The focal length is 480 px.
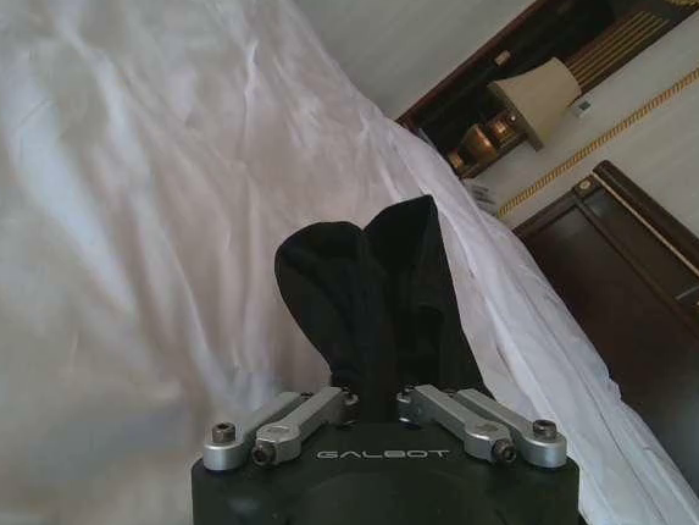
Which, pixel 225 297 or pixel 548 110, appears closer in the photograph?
pixel 225 297

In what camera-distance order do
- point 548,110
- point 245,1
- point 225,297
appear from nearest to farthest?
point 225,297
point 245,1
point 548,110

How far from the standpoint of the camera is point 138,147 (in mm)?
305

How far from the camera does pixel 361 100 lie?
146.0 cm

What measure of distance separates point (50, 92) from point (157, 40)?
202 millimetres

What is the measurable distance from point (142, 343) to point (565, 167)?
250.5 cm

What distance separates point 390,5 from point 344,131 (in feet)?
9.202

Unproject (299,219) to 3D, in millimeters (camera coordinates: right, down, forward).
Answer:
(-49, -42, 470)

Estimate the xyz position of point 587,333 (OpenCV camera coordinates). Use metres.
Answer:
(0.932, 0.280, 1.885)

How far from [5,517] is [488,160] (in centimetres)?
265.6

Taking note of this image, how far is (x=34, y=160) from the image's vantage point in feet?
0.789

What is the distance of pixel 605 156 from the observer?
2256 millimetres

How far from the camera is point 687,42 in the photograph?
229.6 centimetres

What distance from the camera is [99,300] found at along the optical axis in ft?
0.716

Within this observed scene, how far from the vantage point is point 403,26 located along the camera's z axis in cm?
331.5

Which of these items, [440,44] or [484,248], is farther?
[440,44]

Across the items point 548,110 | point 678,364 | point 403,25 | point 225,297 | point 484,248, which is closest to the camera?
point 225,297

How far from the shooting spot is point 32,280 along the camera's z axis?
0.657ft

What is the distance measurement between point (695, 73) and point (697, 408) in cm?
151.4

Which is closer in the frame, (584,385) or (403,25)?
(584,385)

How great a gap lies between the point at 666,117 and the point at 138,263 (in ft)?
8.247

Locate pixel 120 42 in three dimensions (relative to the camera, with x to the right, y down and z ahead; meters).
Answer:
(-0.188, -0.181, 0.394)

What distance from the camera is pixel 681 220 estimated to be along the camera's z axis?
187.1cm
